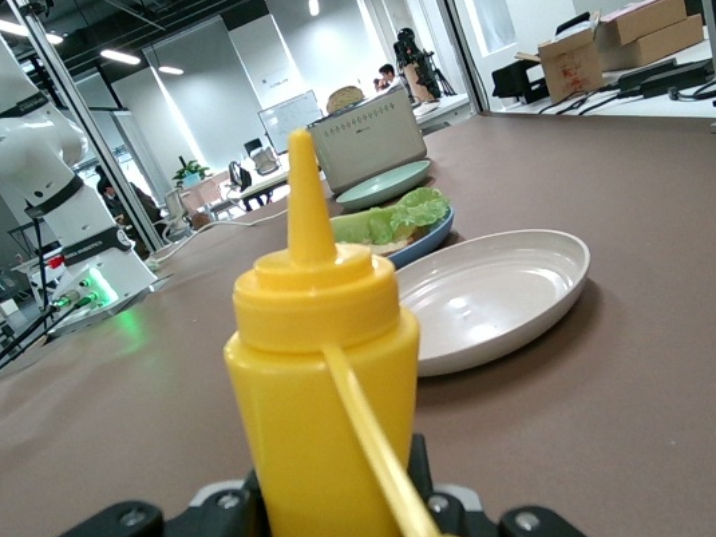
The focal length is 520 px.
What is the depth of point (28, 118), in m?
0.976
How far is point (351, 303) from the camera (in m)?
0.098
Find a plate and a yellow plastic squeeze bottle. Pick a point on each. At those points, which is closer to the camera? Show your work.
Plate: at (394, 182), depth ≈ 95.7 cm
Yellow plastic squeeze bottle: at (319, 293), depth ≈ 9.7 cm
Comparison: 9.7 < 95.7
Answer: yellow plastic squeeze bottle
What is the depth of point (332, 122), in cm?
116.9
